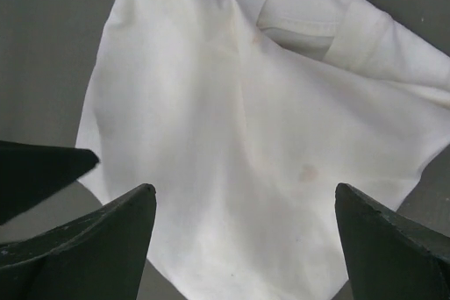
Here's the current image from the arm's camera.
Operator: Estimate the left/right move needed to align the gripper with the shirt near (262, 124). Use cm. Answer in a sentence.
Robot: The lateral shift required before the jaws line up with the shirt near (262, 124) is 1 cm right.
Operator: How far away along the pointing direction is the shirt near (262, 124) from the gripper fingertips? Use cm. Answer in a sentence.
Robot: Only counting the approach direction, the shirt near (262, 124) is forward of the fingertip plane by 8 cm.
